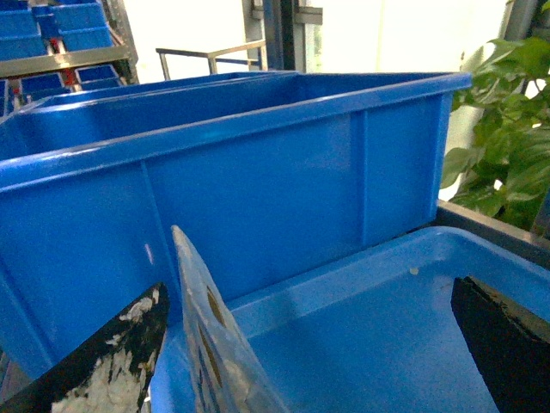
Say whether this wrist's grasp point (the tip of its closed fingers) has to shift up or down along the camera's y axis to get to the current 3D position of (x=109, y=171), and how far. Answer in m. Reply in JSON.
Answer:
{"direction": "up", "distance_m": 0.050}

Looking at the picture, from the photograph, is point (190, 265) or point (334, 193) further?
point (334, 193)

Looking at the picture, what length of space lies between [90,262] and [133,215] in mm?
45

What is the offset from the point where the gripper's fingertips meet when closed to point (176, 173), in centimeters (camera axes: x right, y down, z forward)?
(-8.3, -5.1, 14.5)

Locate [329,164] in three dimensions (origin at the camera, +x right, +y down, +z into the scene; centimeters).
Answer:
(4.1, -4.3, 30.8)

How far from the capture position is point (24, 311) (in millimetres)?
233

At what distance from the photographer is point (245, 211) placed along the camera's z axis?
0.286 meters

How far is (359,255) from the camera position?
351mm

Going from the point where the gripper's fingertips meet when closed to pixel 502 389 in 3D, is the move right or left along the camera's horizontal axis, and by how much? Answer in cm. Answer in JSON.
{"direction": "right", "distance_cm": 4.4}

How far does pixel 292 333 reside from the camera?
30.6cm

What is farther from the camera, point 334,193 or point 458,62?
point 458,62

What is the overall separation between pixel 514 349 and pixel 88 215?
0.781 feet

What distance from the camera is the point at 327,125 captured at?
0.291 metres

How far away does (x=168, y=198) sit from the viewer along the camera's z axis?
0.817ft

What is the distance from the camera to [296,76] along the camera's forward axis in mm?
656

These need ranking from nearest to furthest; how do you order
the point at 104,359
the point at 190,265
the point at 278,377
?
the point at 104,359 → the point at 190,265 → the point at 278,377

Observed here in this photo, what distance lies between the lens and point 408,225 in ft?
1.291

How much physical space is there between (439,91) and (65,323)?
376 mm

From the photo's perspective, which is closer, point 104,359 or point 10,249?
point 104,359

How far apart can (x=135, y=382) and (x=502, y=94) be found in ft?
3.644

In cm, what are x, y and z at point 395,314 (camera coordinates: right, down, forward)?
(10.2, 9.1, 31.3)

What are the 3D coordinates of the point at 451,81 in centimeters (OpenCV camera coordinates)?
(16.5, -12.9, 33.7)

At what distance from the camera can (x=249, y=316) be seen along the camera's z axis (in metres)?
0.306

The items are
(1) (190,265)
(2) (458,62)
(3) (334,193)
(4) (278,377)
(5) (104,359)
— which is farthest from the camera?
(2) (458,62)

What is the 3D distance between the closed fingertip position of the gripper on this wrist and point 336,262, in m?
0.251

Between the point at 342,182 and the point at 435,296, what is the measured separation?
14.0 centimetres
